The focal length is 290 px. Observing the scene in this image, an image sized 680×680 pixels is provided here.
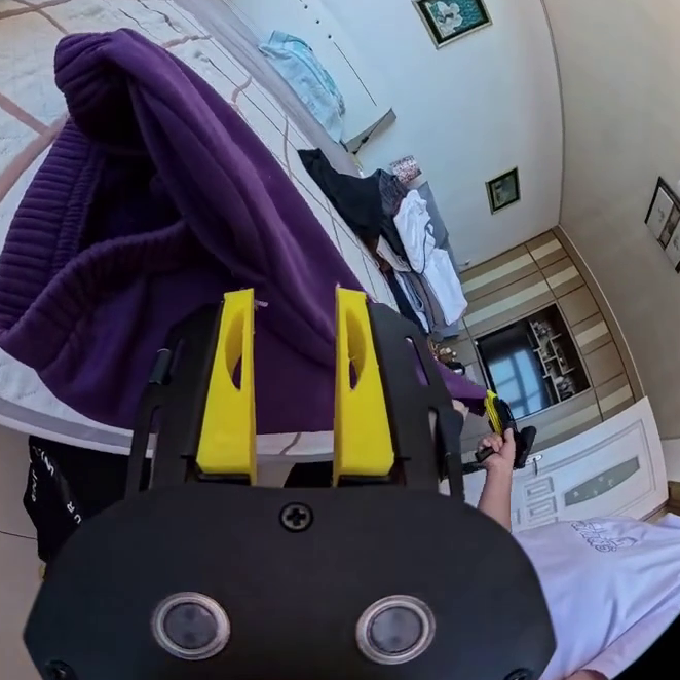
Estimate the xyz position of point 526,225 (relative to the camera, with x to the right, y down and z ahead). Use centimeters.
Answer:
(285.6, -154.5, 367.2)

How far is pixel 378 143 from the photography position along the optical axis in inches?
90.06

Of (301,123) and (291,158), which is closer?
(291,158)

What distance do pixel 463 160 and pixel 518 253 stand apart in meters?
2.136

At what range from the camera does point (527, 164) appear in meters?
2.714

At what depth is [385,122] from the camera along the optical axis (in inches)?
83.38

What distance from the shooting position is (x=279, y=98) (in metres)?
0.863

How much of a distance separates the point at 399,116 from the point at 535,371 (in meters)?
3.799

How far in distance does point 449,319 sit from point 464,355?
3.451 m

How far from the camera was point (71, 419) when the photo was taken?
0.148m

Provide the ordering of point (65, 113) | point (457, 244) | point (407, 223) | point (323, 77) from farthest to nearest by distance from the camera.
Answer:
point (457, 244) → point (323, 77) → point (407, 223) → point (65, 113)

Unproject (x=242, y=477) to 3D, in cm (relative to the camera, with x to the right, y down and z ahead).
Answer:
(-2.2, 3.4, 6.4)

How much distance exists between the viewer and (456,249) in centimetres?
390.0

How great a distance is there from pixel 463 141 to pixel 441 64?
0.856 m

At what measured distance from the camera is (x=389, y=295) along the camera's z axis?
1.074m

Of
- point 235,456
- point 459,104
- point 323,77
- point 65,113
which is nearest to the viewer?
point 235,456

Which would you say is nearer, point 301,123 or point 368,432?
point 368,432

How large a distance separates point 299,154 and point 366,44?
6.126 feet

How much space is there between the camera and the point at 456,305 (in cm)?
115.0

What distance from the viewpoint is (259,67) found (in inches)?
33.24

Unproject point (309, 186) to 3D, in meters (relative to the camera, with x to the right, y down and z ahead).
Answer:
(-0.069, -0.400, 0.685)

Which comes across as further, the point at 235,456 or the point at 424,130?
the point at 424,130

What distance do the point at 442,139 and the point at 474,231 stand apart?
1.587m
